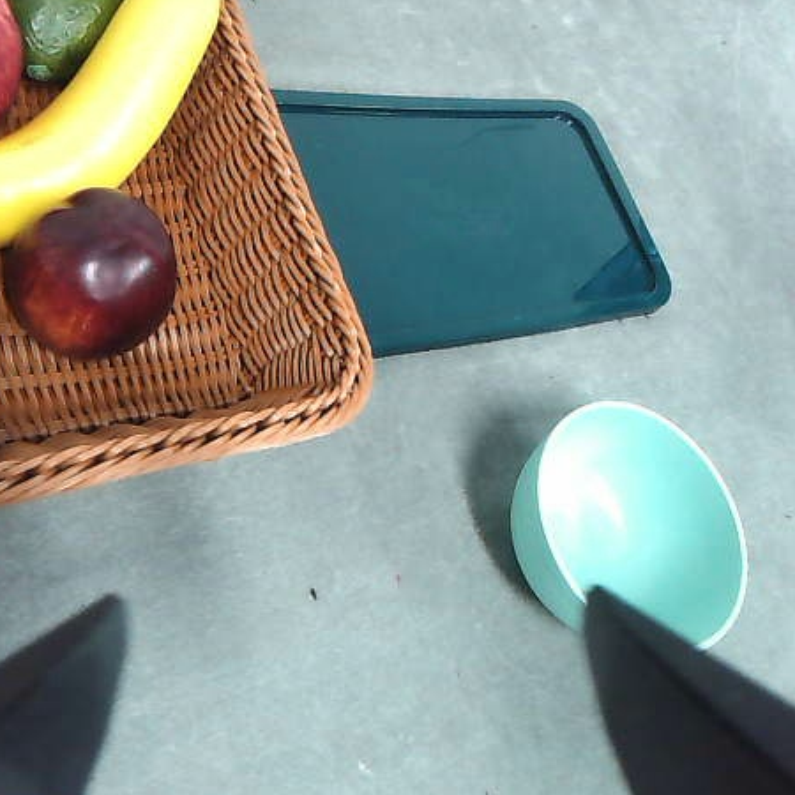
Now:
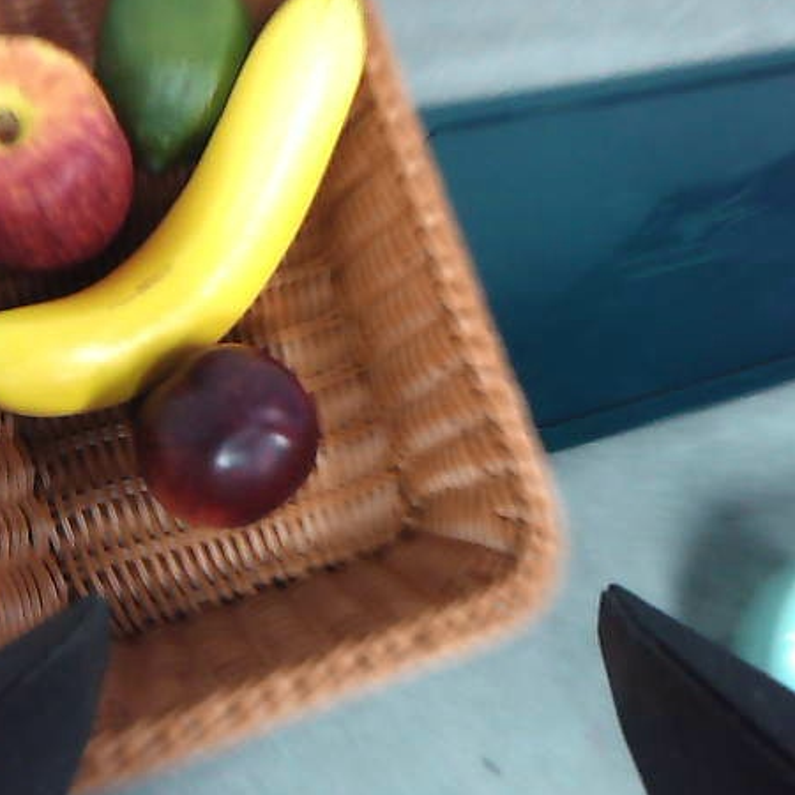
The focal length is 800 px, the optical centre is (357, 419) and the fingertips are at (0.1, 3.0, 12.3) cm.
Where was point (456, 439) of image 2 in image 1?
[291, 302]
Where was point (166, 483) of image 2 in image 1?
[42, 287]
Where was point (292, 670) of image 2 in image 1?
[151, 436]
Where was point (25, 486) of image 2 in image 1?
out of view
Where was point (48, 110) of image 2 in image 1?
out of view
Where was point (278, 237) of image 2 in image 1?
[151, 124]
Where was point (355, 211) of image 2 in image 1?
[209, 134]
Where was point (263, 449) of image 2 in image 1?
[130, 262]
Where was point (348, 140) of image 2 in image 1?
[205, 78]
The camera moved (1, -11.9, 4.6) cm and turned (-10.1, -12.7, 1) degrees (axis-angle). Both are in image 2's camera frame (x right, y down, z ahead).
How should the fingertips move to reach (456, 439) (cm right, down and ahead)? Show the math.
In image 1: (291, 302)
Lens distortion: small
Corrected for the turn = (291, 302) rotated by (10.1, 12.7, -1) degrees = (467, 150)
Shift in y = 150 - 439 = -289 px
Pixels from centre = 150 - 419 = -269 px
Depth = (focal length * move down - pixels from centre * move ahead) / shift = (800 * (-11.9) - (-269) * 4.6) / (-289) = (-9520 - (-1237.4)) / (-289) = -8282.6 / (-289) = 28.7 cm
Right of the camera = (x - centre x) * depth / focal length = (456 - 357) * 28.7 / 800 = 3.6 cm
Down from the camera = (y - centre y) * depth / focal length = (439 - 419) * 28.7 / 800 = 0.7 cm
From the fingertips = (right, down, depth) - fingertips = (3.6, 0.7, 28.7) - (0.1, 3.0, 12.3) = (3.5, -2.3, 16.4) cm
Between the fingers? no
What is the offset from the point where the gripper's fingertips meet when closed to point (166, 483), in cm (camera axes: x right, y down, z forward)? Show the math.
In image 1: (42, 287)
Lens distortion: small
Corrected for the turn = (42, 287) rotated by (10.1, 12.7, -1) degrees = (221, 153)
Shift in y = 153 - 483 = -330 px
Pixels from centre = 153 - 419 = -266 px
Depth = (focal length * move down - pixels from centre * move ahead) / shift = (800 * (-11.9) - (-266) * 4.6) / (-330) = (-9520 - (-1223.6)) / (-330) = -8296.4 / (-330) = 25.1 cm
Right of the camera = (x - centre x) * depth / focal length = (166 - 357) * 25.1 / 800 = -6.0 cm
Down from the camera = (y - centre y) * depth / focal length = (483 - 419) * 25.1 / 800 = 2.0 cm
From the fingertips = (right, down, depth) - fingertips = (-6.0, 2.0, 25.1) - (0.1, 3.0, 12.3) = (-6.1, -1.0, 12.8) cm
Between the fingers? no
